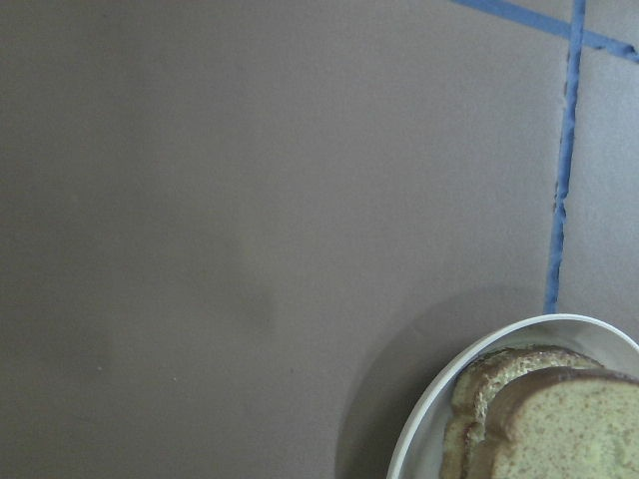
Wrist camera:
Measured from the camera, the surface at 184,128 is 21 cm away.
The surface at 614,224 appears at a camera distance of 30 cm.
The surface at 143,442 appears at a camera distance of 21 cm.
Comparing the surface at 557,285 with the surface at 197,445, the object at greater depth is the surface at 557,285.
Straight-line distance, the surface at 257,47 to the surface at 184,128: 5 cm.
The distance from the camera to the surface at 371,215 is 24 cm.
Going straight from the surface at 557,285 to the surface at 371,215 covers 13 cm.
